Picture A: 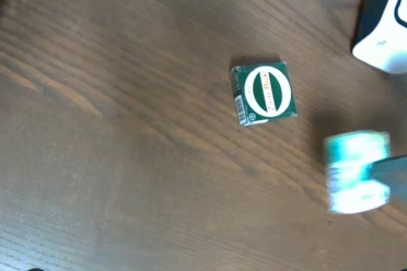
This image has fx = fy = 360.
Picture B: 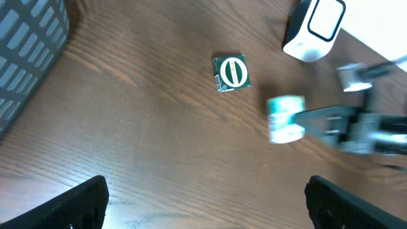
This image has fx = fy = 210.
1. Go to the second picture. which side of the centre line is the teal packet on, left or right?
right
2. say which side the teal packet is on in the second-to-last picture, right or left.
right
